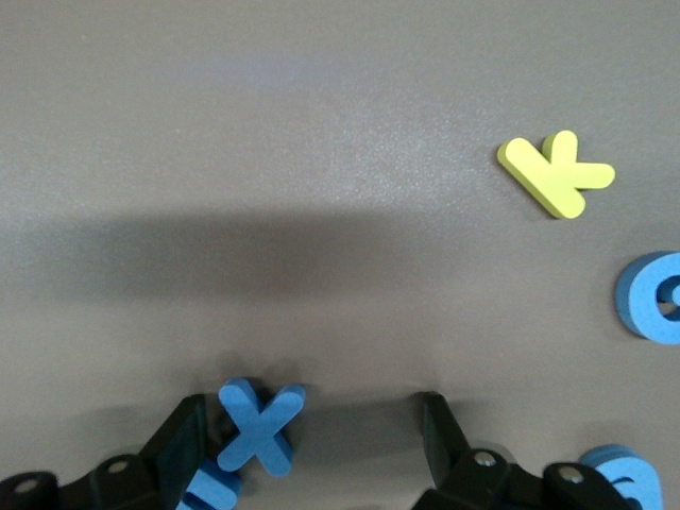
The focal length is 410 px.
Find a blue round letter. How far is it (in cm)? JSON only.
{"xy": [652, 296], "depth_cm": 13.6}
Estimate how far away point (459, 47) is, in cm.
13.2
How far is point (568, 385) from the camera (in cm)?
14.6
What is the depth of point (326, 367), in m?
0.14
